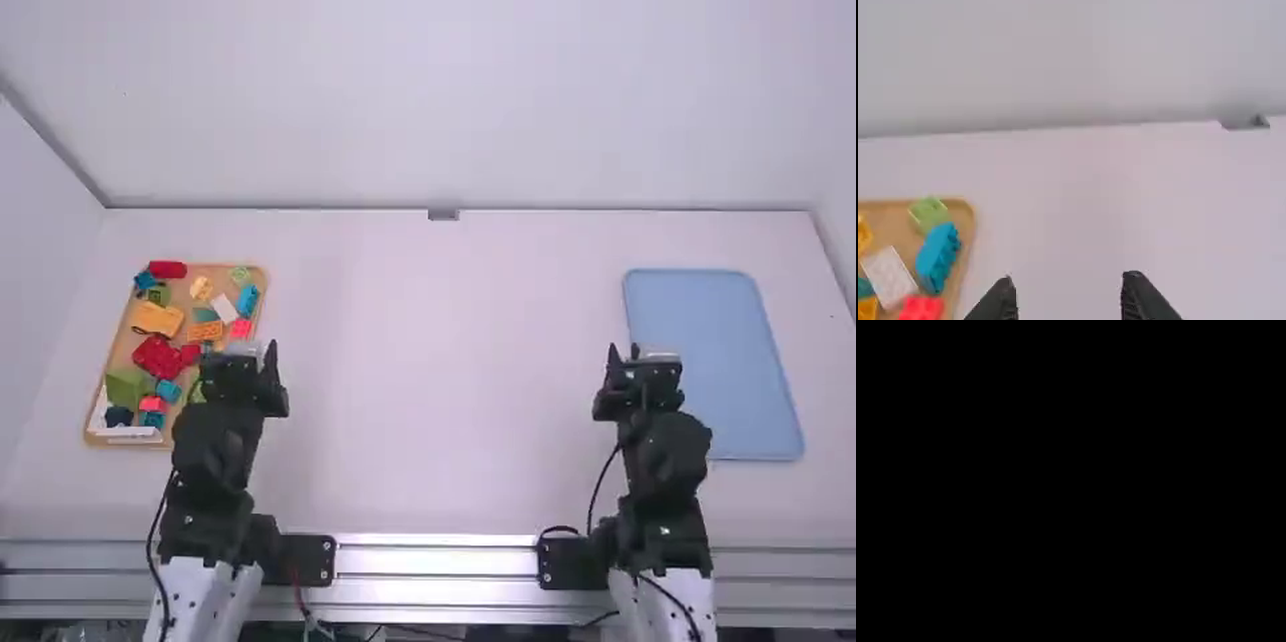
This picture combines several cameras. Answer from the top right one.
Based on this wrist cam shot, is the white brick at (x=890, y=277) left of where the TCP is now? -> yes
Give the distance from the end effector fingertips to the teal brick at (x=938, y=255). [inches] -> 11 inches
